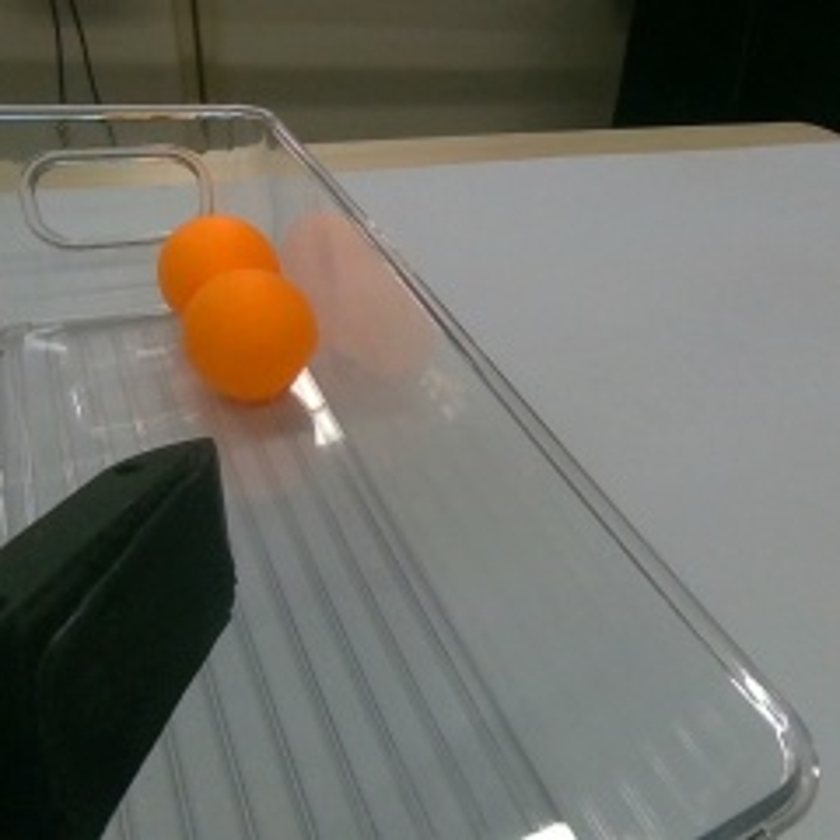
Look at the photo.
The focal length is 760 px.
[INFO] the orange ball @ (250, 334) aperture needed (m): 0.037
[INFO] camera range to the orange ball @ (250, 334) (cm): 22.2
